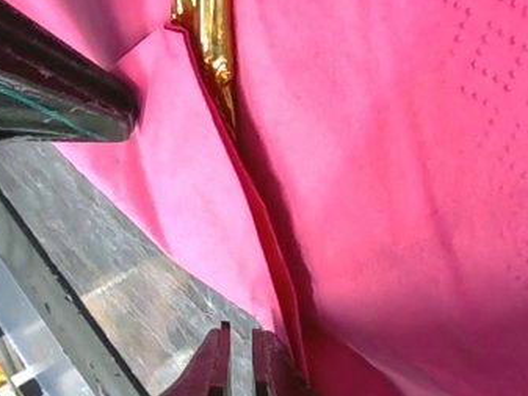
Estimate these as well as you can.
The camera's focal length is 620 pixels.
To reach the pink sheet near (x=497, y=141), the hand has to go right.
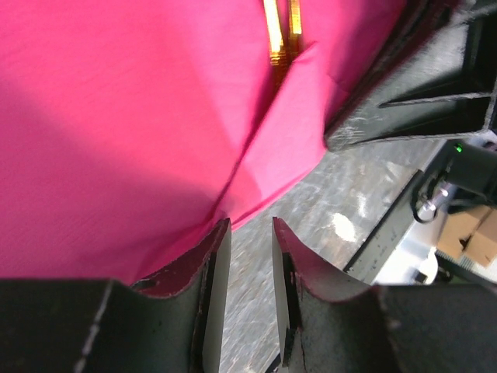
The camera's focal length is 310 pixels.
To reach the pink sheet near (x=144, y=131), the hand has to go left.
